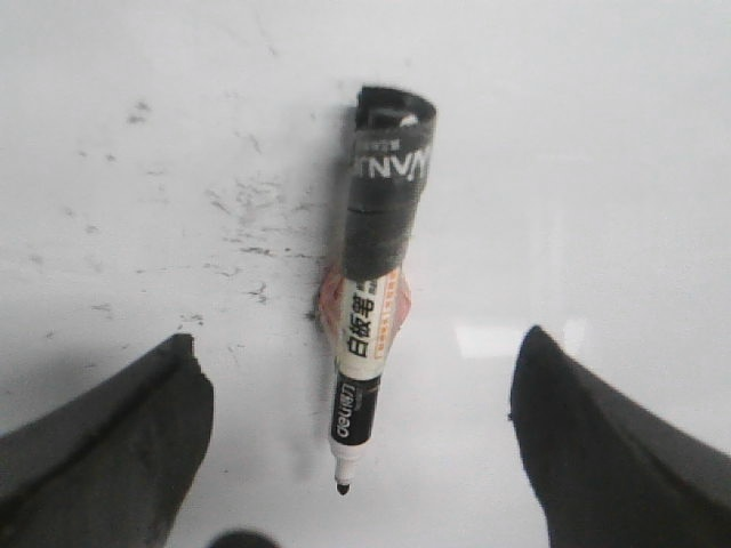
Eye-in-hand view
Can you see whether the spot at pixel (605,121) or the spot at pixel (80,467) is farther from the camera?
The spot at pixel (605,121)
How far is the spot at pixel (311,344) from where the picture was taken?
Roughly 20.0 cm
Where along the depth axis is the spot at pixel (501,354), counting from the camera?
Roughly 21.1 cm
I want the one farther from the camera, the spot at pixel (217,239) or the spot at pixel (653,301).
The spot at pixel (653,301)
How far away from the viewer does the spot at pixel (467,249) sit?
Roughly 18.6 cm
